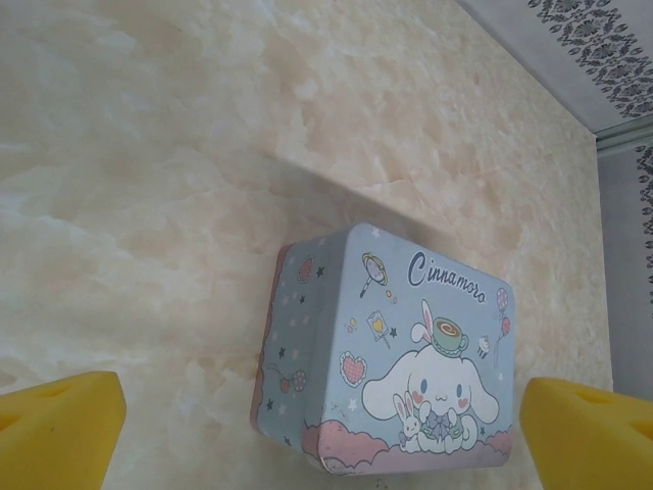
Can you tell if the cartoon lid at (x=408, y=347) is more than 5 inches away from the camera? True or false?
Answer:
True.
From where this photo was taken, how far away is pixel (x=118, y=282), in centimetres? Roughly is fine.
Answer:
The camera is 21 centimetres from pixel (x=118, y=282).
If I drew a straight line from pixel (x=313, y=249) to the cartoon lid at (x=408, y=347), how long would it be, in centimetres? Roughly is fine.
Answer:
Around 8 centimetres.
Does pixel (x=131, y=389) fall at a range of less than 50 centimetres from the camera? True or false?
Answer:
True.
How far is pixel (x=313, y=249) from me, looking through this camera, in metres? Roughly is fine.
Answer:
0.24 metres, roughly.
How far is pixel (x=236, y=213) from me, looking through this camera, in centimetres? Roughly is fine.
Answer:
Around 26 centimetres.
